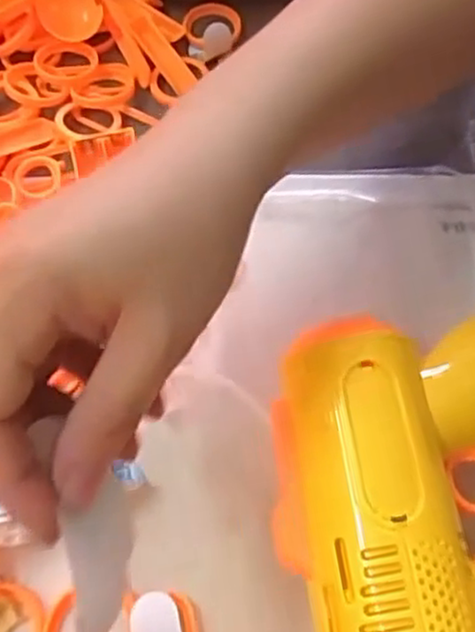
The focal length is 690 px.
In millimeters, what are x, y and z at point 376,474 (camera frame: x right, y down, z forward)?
(48, 51, 250)

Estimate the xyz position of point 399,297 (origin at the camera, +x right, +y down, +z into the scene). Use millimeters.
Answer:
(78, -11, 331)

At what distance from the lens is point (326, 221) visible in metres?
0.348

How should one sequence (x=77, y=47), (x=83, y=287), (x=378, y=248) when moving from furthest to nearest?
(x=77, y=47) > (x=378, y=248) > (x=83, y=287)

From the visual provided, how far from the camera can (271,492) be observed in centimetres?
30.2

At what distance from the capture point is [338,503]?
0.251 meters

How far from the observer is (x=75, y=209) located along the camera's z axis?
0.623 feet

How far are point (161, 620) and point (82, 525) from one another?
0.092 meters

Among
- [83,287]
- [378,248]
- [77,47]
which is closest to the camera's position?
[83,287]

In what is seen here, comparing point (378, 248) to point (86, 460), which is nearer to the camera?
point (86, 460)

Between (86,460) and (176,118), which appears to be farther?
(176,118)

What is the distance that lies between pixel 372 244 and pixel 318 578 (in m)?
0.156

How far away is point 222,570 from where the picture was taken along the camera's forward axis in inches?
11.56

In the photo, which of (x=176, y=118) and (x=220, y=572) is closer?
(x=176, y=118)

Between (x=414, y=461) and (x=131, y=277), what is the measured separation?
12.5 centimetres

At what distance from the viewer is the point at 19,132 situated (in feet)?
1.180

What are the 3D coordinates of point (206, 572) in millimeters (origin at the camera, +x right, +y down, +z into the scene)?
(-11, 94, 293)

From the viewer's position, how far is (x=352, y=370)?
26.2 cm

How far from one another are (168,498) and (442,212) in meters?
0.184

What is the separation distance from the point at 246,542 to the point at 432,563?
0.082 meters

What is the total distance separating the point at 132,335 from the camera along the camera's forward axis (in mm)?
196

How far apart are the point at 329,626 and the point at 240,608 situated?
0.052 meters

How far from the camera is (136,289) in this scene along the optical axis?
0.192m
